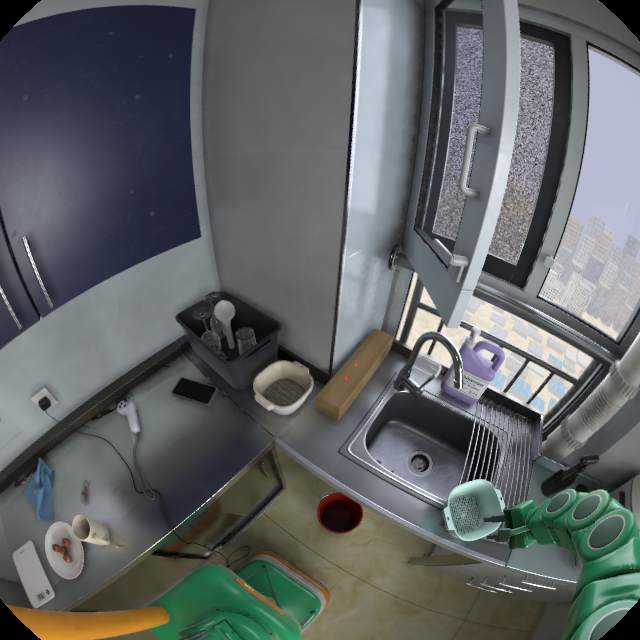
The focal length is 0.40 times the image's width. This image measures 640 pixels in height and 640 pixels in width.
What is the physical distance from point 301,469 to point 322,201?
141.5 cm

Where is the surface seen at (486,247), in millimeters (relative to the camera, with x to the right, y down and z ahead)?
(324, -141, 411)

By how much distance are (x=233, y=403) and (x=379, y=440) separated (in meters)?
0.58

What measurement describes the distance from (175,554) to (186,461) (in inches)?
18.07

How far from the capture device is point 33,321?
31.7cm

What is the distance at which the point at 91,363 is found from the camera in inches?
26.14

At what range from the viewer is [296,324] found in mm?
856

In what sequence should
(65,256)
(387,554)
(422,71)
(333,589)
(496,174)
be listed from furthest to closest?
(387,554), (333,589), (422,71), (65,256), (496,174)

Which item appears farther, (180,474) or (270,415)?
(270,415)

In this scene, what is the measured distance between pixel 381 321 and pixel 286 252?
604 millimetres

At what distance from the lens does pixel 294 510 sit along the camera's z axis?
113.8cm

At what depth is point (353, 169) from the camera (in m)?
0.49

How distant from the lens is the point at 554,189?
488mm

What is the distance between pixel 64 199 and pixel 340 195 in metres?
0.62

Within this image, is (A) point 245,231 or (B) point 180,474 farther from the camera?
(A) point 245,231

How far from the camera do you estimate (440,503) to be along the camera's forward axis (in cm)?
54.2

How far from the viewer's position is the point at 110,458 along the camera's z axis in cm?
55.9

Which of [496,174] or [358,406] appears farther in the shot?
[358,406]

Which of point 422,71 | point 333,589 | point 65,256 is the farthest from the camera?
point 333,589

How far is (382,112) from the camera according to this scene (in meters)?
0.47

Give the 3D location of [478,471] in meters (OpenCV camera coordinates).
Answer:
(0.592, 0.566, 0.709)

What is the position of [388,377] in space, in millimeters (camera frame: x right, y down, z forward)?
(260, 218, 931)

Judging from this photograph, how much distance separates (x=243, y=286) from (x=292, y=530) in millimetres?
1270
